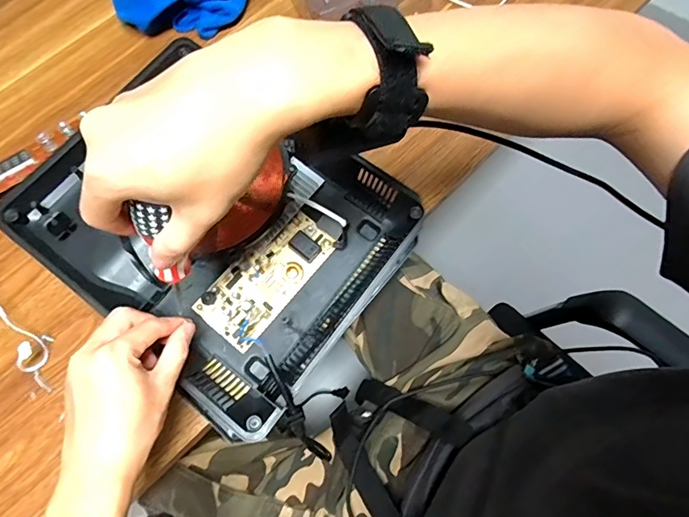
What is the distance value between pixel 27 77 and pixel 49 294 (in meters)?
0.285

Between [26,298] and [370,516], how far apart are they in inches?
17.80

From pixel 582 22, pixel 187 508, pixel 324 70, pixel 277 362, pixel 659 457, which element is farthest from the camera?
pixel 187 508

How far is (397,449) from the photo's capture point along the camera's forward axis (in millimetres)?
589

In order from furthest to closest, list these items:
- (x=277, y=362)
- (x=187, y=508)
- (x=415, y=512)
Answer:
1. (x=187, y=508)
2. (x=415, y=512)
3. (x=277, y=362)

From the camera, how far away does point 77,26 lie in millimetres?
586

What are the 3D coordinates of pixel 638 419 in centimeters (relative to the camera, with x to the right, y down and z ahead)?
(19.1, 10.4, 29.3)

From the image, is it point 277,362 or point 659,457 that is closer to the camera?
point 659,457

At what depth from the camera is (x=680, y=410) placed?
270mm

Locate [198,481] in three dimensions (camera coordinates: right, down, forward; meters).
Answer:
(-0.187, 0.286, 0.595)

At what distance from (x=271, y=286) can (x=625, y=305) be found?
44.6 cm

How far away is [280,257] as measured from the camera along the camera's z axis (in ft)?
1.523

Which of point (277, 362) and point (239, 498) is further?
point (239, 498)

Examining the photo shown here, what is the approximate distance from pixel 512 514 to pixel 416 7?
601mm

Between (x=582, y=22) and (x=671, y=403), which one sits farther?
(x=671, y=403)

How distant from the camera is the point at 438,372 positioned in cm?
61.4

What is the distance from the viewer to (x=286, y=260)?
1.517ft

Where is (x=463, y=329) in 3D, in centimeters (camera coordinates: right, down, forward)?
(15.9, 9.4, 60.5)

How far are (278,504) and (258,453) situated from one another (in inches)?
2.85

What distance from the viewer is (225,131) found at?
217 millimetres

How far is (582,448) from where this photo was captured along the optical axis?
32.2 cm

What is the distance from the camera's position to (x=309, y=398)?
3.658ft

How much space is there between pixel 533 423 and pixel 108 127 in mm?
411
